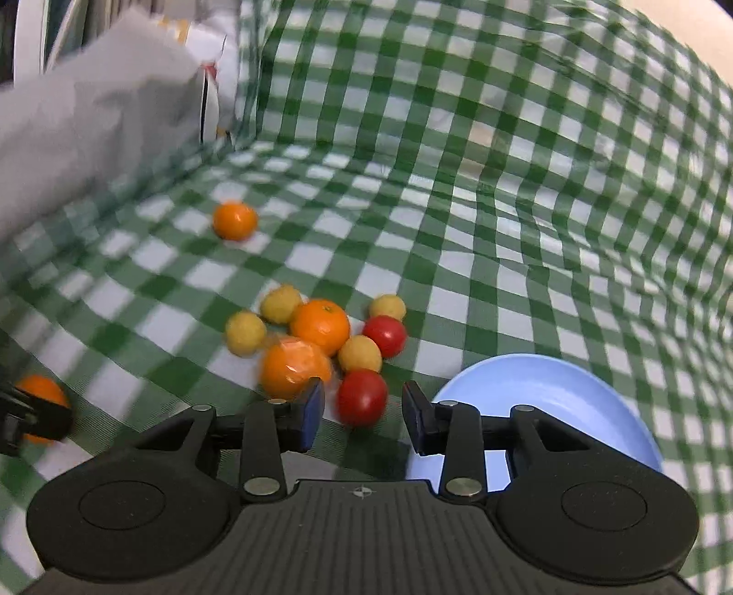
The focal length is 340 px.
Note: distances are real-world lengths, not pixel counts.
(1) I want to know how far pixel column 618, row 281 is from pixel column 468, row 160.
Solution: 28.0 cm.
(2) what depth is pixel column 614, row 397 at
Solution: 18.7 cm.
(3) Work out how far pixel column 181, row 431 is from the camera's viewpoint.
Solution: 7.8 cm.
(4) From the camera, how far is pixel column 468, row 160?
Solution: 47.0 cm.
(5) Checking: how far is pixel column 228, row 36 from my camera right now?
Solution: 42.2 cm.
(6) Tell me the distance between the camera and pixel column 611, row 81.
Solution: 33.5 cm.
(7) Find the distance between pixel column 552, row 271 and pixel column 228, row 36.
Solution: 62.2 cm.
